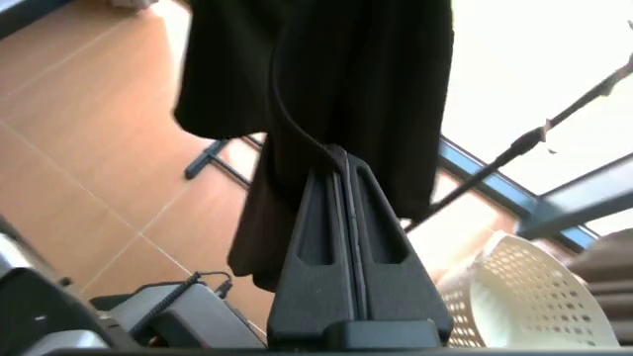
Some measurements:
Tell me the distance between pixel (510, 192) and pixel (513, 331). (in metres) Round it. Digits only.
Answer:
0.49
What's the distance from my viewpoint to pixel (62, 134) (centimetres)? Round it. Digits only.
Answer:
118
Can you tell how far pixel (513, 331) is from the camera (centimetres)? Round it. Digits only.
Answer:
107
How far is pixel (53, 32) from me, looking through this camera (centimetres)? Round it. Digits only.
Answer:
133
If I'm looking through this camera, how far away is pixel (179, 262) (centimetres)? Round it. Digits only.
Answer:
108
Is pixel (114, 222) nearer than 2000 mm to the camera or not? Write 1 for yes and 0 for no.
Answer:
1
